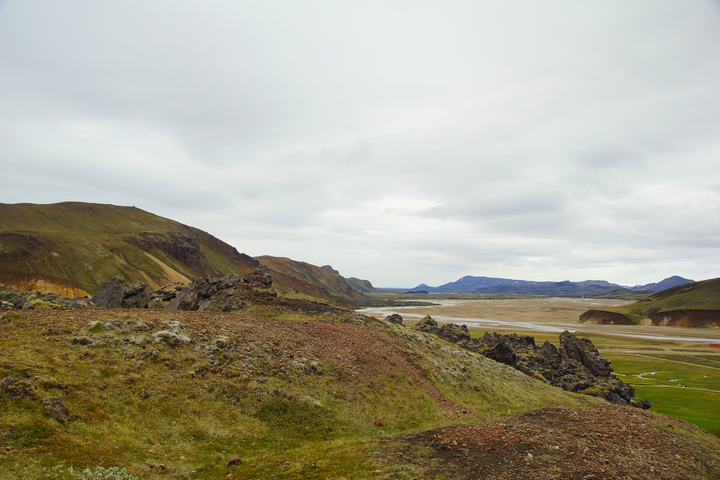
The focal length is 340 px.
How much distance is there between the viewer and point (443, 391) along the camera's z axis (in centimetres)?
2505

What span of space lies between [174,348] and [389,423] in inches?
500

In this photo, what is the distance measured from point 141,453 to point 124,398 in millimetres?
3445

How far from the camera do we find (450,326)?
49969mm

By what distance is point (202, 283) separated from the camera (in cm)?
3731

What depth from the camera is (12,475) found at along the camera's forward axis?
8.63 m

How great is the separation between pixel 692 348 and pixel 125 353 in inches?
4343

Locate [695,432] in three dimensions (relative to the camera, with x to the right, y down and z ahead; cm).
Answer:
(2225, 1281, 2261)

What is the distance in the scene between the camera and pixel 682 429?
73.2 ft

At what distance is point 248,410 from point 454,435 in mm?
10142

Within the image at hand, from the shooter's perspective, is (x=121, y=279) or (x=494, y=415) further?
(x=121, y=279)

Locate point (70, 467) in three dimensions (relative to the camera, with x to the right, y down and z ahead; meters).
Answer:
(-8.23, 6.45, 9.67)

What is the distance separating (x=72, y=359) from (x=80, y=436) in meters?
5.48

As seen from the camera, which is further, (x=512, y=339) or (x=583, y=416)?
(x=512, y=339)

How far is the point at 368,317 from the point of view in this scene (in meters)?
36.3

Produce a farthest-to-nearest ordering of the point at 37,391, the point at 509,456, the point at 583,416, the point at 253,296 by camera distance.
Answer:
the point at 253,296 → the point at 583,416 → the point at 509,456 → the point at 37,391

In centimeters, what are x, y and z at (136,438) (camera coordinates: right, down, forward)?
(-834, 742, 1272)

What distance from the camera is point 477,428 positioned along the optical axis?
17.8 metres

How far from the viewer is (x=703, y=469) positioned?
53.0ft

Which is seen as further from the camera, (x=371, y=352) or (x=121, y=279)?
(x=121, y=279)

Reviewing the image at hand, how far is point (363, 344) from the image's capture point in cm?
2744

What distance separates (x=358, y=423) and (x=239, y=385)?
6663 millimetres

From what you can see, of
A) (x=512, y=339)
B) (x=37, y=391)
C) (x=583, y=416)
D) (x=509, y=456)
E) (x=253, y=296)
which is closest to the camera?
(x=37, y=391)
